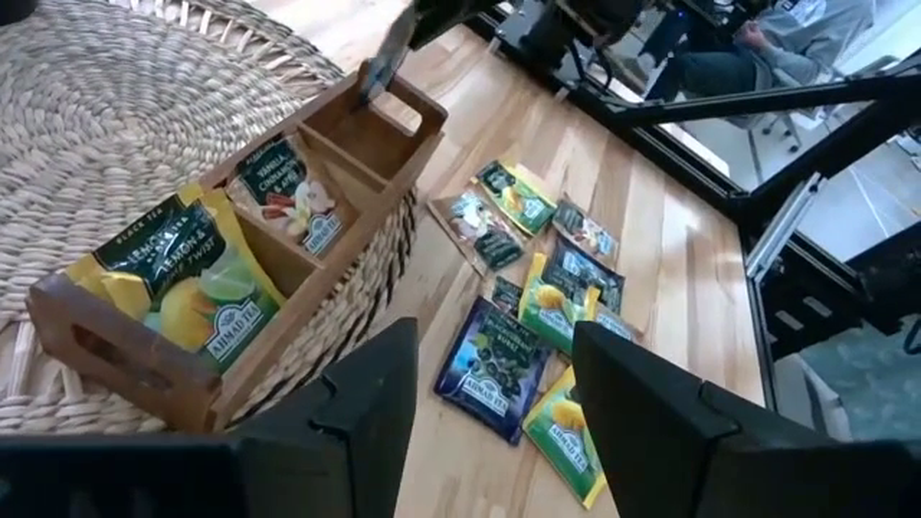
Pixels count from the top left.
The gap between the jaw tips and the dark sachet at (487, 382) is about 19.2 cm.
